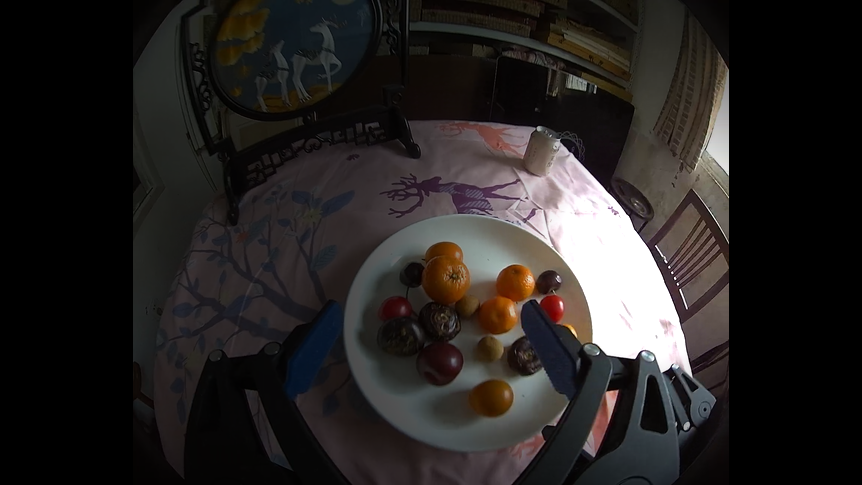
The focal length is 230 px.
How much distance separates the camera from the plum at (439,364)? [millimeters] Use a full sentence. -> Relative to the camera, the plum at (439,364) sits at a depth of 159 mm.
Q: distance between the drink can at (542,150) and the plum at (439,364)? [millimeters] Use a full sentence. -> The real-world distance between the drink can at (542,150) and the plum at (439,364) is approximately 398 mm.
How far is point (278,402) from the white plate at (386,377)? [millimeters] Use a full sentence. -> As the crow flies, point (278,402) to the white plate at (386,377) is 150 mm.
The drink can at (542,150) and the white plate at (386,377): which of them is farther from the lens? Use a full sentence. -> Comparing how far the drink can at (542,150) and the white plate at (386,377) are from the camera, the farther is the drink can.
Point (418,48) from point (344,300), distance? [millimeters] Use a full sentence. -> A straight line from point (418,48) to point (344,300) would be 1145 mm long.
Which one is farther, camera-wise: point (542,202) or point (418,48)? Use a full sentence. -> Given point (542,202) and point (418,48), the farther one from the lens is point (418,48).
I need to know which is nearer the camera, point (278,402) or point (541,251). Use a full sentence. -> From the camera's viewpoint, the closer of point (278,402) and point (541,251) is point (278,402).
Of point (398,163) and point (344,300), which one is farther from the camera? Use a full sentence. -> Of point (344,300) and point (398,163), the one farther from the camera is point (398,163).
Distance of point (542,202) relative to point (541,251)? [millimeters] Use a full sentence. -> A straight line from point (541,251) to point (542,202) would be 131 mm long.
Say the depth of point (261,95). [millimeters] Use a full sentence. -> From the lens, point (261,95) is about 241 mm away.
